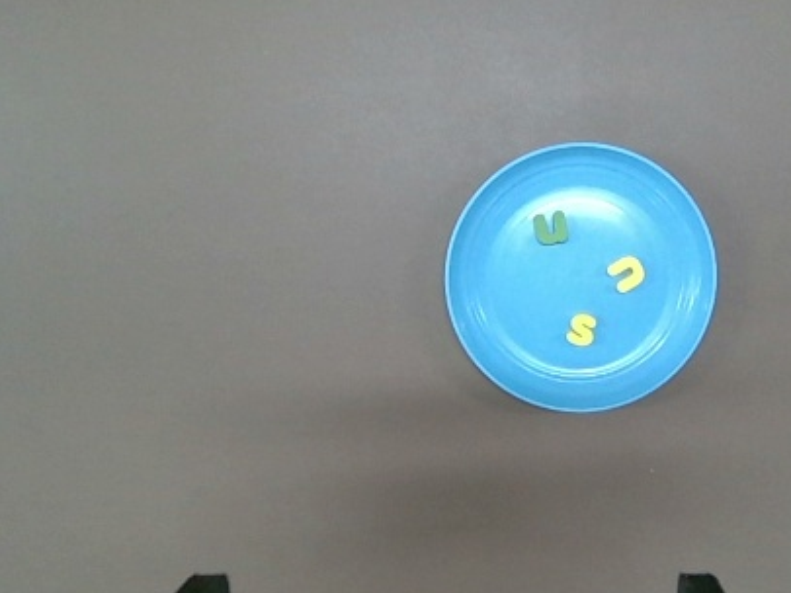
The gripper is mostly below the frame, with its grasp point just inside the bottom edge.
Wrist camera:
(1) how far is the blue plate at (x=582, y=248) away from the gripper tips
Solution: approx. 16.7 inches
